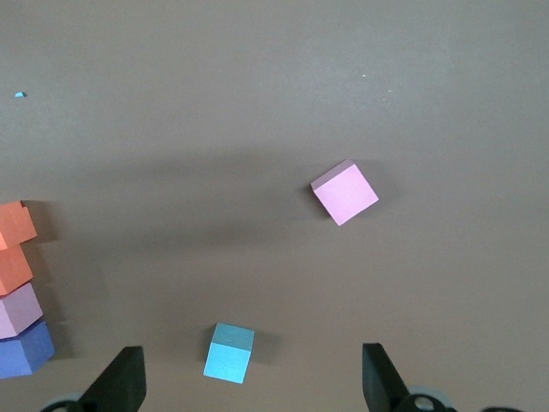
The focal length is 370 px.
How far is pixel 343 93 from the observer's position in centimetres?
51.0

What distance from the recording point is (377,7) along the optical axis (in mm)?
484

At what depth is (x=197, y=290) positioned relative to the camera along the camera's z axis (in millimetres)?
583

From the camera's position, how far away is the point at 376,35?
49.2cm

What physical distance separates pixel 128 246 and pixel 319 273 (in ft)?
0.974

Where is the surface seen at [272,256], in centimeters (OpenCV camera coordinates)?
(-0.3, 7.7, 56.6)

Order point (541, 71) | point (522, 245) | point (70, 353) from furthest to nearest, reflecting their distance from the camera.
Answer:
point (70, 353), point (522, 245), point (541, 71)

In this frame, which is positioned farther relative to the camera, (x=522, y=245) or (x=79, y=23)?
(x=522, y=245)

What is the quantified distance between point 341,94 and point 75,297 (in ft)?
1.701

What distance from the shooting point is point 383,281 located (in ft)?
1.864

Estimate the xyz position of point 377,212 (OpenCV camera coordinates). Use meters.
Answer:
(0.153, 0.009, 0.545)

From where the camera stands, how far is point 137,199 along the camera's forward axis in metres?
0.555

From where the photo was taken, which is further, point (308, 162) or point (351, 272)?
point (351, 272)

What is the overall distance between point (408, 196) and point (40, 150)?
541mm

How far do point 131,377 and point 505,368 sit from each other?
664mm

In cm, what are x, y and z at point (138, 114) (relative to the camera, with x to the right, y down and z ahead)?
(-19.2, -12.9, 52.7)

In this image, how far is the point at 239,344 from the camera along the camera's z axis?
0.552 meters

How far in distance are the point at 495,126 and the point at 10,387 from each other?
0.887 meters

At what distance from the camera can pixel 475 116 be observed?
50.9 cm

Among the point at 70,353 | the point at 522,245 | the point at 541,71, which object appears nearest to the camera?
the point at 541,71

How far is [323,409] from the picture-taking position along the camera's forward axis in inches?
24.59

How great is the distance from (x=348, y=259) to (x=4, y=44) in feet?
1.871
